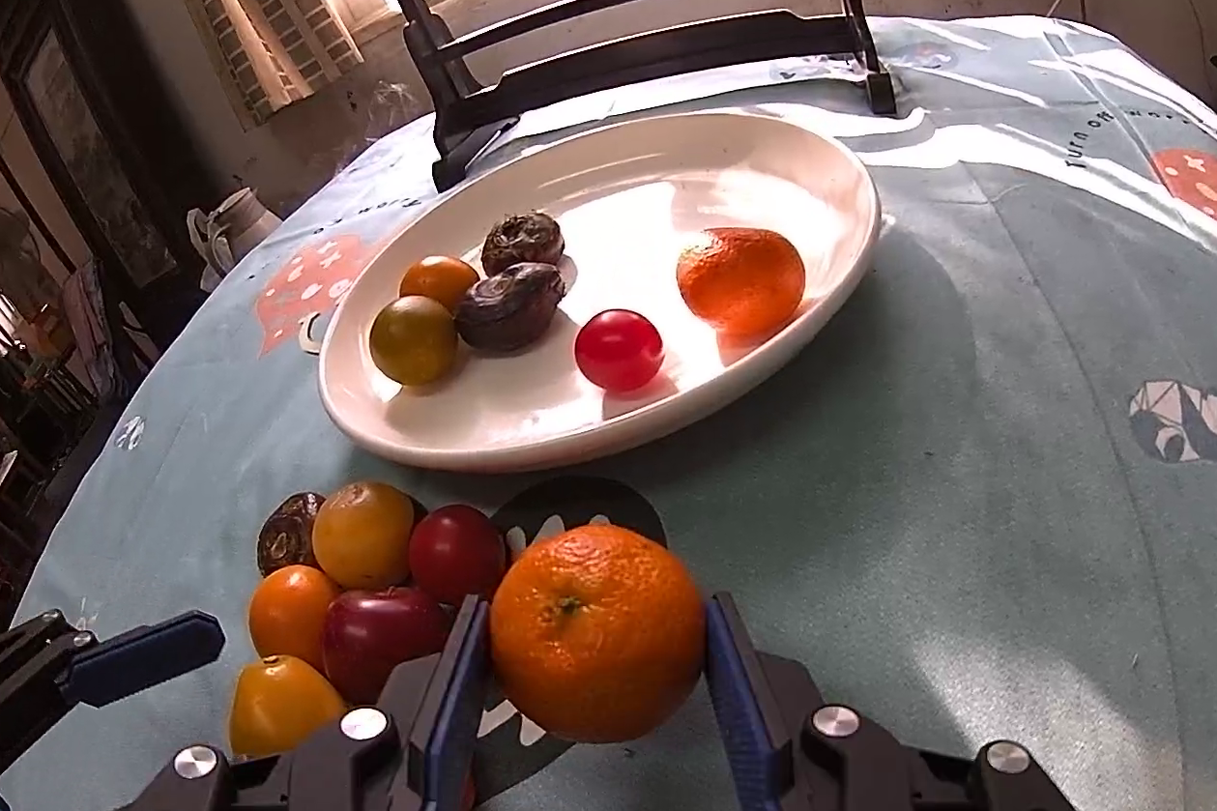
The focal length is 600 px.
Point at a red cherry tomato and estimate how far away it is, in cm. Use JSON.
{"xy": [618, 350], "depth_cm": 19.0}
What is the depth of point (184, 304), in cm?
137.0
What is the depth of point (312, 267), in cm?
39.8
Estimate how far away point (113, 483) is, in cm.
32.7
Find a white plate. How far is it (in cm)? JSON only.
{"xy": [628, 188], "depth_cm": 30.9}
